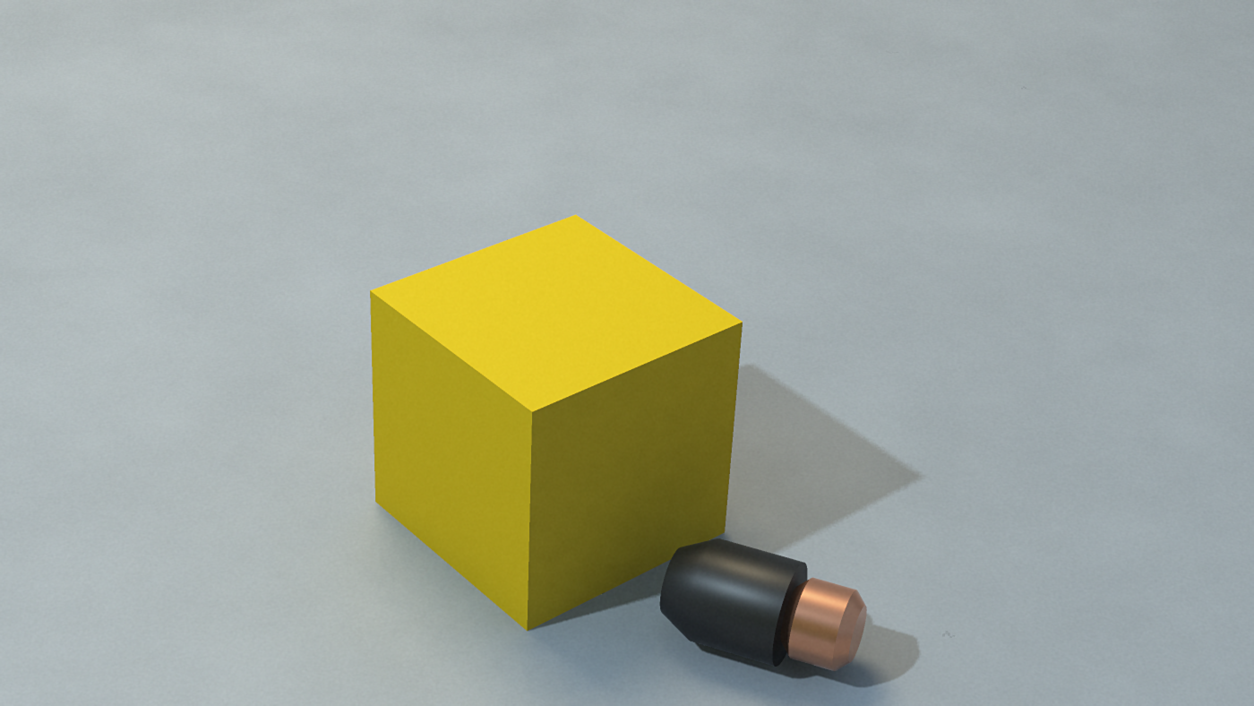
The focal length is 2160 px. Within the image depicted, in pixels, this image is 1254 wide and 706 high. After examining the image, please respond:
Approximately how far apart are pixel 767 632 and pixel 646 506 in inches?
1.62

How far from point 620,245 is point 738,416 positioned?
0.209ft

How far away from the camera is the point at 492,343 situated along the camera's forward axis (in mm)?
427

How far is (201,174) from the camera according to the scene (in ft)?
1.938

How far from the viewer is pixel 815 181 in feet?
1.976

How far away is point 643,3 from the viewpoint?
2.292 ft

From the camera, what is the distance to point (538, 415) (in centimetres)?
40.9

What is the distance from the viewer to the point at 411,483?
45.5 cm

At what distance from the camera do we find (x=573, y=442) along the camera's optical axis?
1.377 ft

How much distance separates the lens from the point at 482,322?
1.421 feet

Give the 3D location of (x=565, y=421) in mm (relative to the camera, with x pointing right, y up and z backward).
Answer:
(-12, -13, -415)

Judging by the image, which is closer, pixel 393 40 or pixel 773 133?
pixel 773 133

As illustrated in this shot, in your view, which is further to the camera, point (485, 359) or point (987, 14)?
point (987, 14)

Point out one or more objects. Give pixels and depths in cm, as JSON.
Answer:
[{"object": "plug", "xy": [760, 606], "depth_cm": 41.9}]

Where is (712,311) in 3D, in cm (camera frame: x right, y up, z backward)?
(1.7, 0.8, -44.0)

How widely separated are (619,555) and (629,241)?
0.143 m

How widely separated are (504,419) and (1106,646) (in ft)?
0.435

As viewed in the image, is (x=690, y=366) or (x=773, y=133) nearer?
(x=690, y=366)
